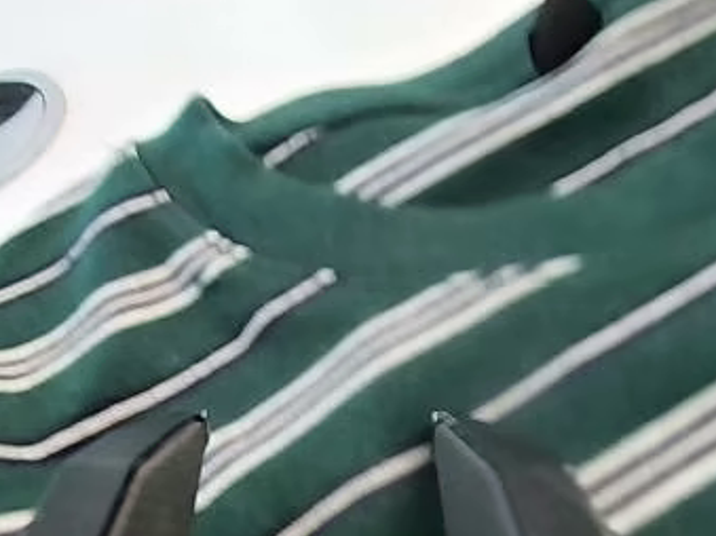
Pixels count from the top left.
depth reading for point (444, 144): 5 inches
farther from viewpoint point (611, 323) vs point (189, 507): point (611, 323)
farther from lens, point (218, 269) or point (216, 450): point (218, 269)
